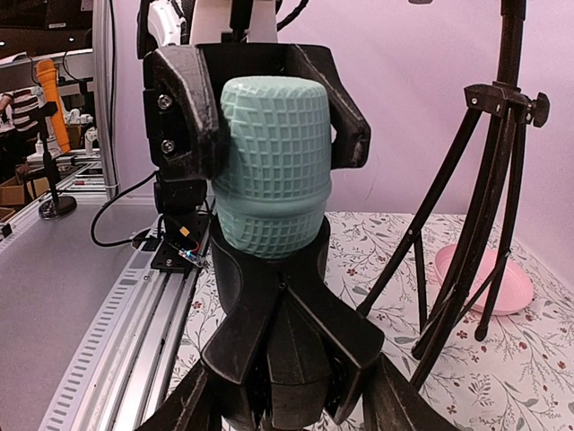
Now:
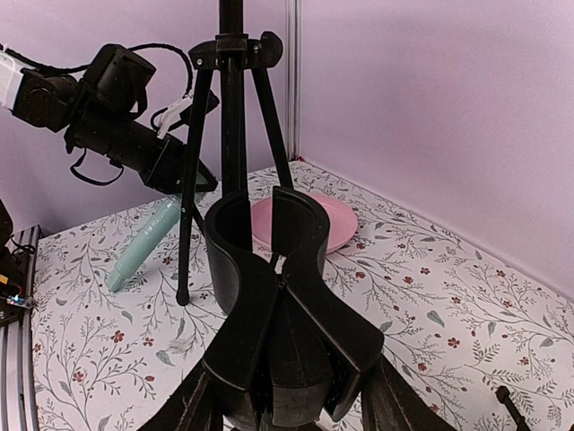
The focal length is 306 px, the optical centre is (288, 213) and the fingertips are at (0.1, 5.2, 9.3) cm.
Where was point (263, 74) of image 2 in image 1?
[522, 130]
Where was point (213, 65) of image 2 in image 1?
[489, 108]
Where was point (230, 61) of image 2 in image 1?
[509, 111]
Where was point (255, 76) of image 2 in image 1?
[516, 130]
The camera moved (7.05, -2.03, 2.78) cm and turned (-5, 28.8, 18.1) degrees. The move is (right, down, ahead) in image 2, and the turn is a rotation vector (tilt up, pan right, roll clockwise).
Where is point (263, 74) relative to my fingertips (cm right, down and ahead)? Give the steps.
In image 1: (522, 130)
Lens distortion: too large to triangulate
Depth: about 23.3 cm
Right of the camera: about -2.0 cm
Down from the camera: about -11.5 cm
Offset = (right, down, depth) - fingertips = (-2.0, -11.5, 23.3) - (0.1, 5.2, 9.3) = (-2.1, -16.7, 14.0) cm
Would closing now pinch that exact spot? no
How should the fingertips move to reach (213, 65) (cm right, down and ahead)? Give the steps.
In image 1: (489, 108)
Lens distortion: too large to triangulate
Depth: about 20.9 cm
Right of the camera: about -5.7 cm
Down from the camera: about -11.3 cm
Offset = (right, down, depth) - fingertips = (-5.7, -11.3, 20.9) - (0.1, 5.2, 9.3) = (-5.8, -16.5, 11.6) cm
Would closing now pinch that exact spot? no
